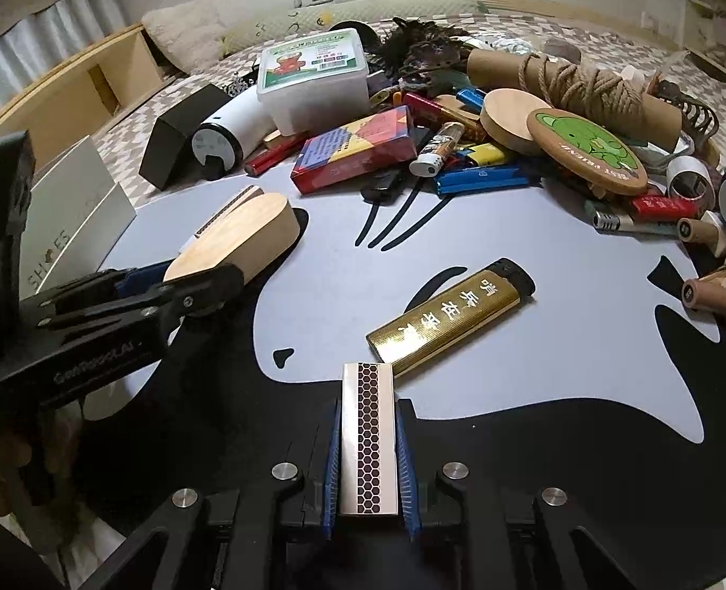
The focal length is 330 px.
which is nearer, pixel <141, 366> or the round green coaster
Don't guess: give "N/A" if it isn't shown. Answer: pixel <141, 366>
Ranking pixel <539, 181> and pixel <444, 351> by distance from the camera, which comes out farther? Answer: pixel <539, 181>
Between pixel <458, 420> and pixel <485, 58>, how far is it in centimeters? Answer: 29.7cm
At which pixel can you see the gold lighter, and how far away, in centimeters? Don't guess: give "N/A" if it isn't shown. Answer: <451, 315>, 13.4cm
